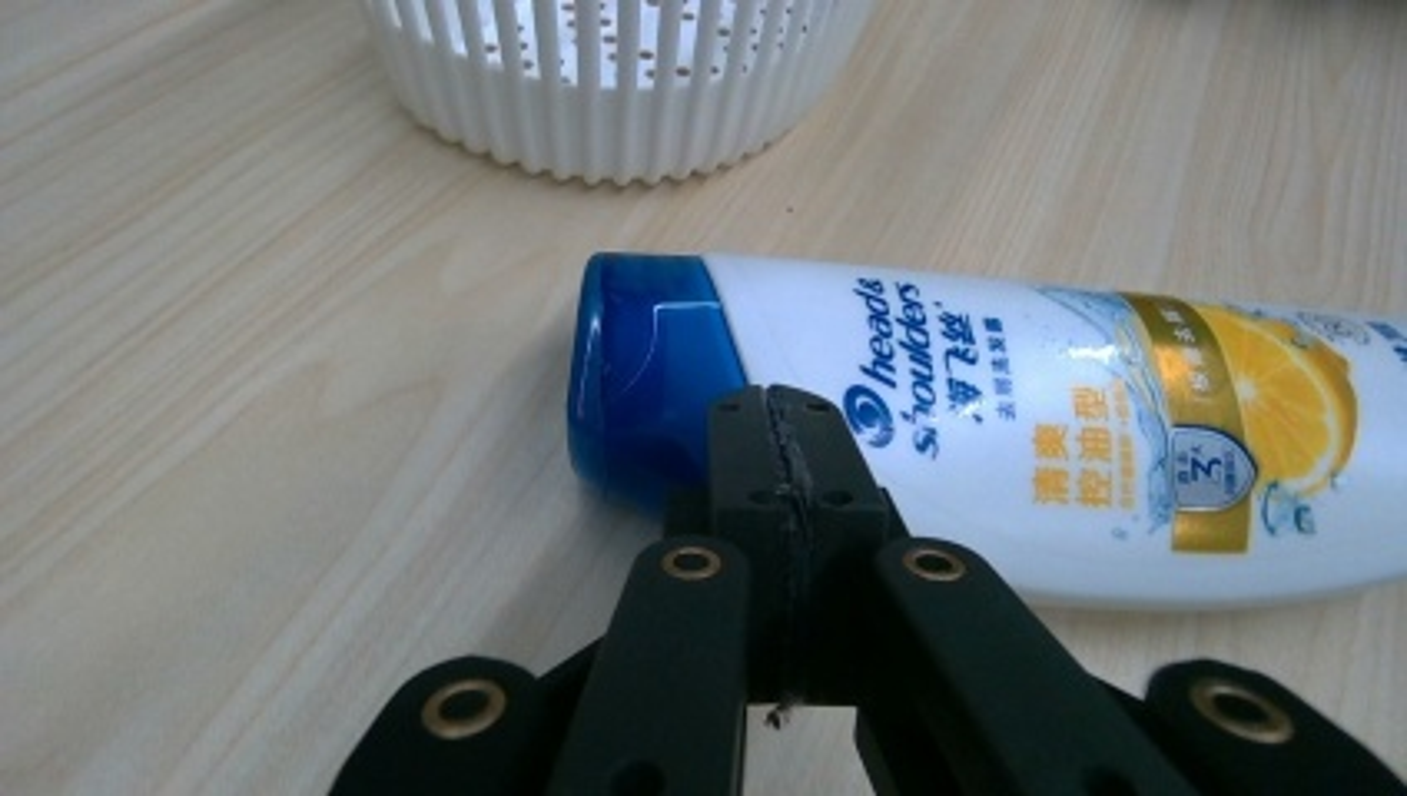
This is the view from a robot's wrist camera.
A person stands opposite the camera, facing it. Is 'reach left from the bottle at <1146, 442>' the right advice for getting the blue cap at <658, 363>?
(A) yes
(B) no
(B) no

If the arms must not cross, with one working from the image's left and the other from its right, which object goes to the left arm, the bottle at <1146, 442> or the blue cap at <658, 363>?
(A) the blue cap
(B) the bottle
(A) the blue cap

